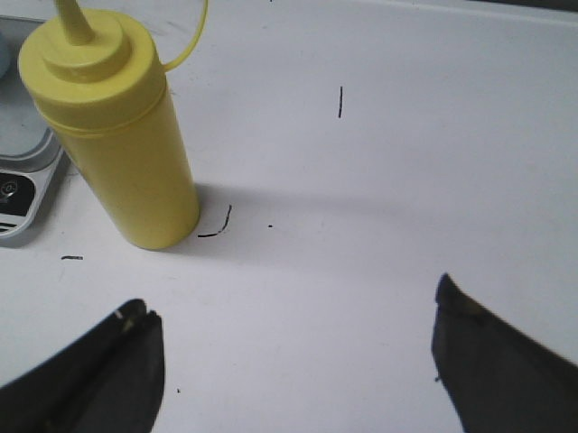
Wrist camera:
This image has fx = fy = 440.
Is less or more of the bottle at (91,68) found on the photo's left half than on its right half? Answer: more
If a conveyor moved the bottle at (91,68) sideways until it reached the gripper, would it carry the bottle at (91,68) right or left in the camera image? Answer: right
